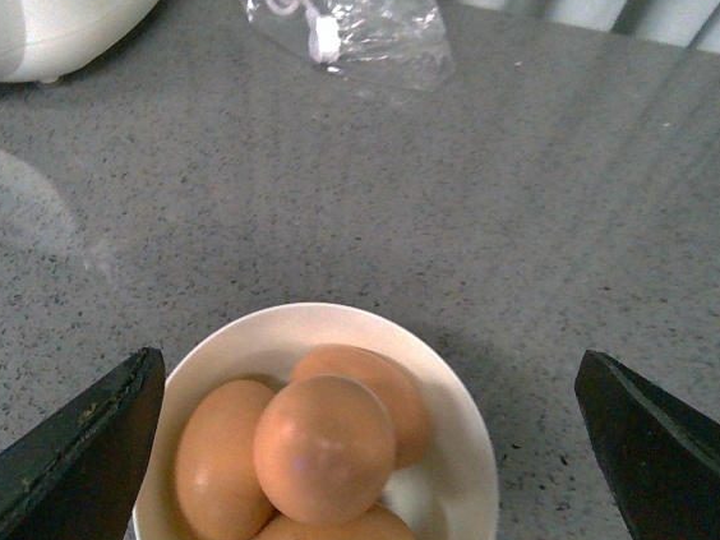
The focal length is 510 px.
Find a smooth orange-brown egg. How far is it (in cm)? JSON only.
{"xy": [324, 433], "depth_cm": 13.9}
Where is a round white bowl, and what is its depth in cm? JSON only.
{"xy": [446, 494], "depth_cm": 18.1}
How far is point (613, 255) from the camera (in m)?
0.292
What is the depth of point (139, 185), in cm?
29.7
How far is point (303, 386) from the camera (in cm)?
14.7
